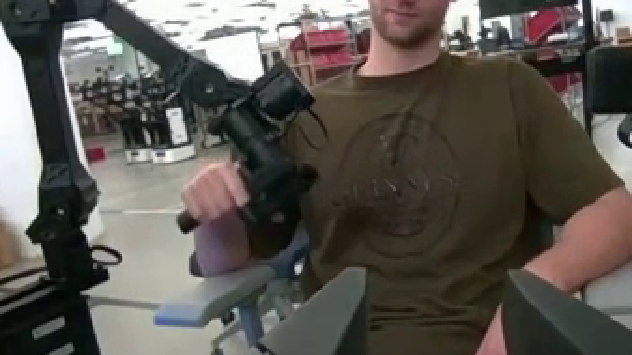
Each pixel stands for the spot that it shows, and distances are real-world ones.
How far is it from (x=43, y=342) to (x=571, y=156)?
69.6cm

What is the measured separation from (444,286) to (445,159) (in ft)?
0.494

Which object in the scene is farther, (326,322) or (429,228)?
(429,228)

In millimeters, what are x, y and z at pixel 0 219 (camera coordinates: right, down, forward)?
(-1817, 247, 3717)

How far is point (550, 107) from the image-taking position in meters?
0.702

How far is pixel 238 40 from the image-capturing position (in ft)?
14.572

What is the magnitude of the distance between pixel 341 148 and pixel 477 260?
213 mm

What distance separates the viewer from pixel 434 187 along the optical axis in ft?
2.313

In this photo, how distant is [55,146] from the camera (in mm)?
780

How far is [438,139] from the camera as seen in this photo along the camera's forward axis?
0.710 meters

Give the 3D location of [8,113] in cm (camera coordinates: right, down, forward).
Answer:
(-171.9, -36.2, 361.0)

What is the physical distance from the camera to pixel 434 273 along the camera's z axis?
70.7 centimetres

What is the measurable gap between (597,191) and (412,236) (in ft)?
0.720

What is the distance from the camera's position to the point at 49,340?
81.4 cm

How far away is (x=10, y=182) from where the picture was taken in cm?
366.8

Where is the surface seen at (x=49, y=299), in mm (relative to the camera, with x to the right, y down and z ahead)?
(-344, 160, 826)

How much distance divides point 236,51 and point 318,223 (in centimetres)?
385.9

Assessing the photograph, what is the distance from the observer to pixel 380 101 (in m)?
0.741

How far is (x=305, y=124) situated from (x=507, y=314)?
0.684 meters

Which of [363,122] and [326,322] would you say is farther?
[363,122]
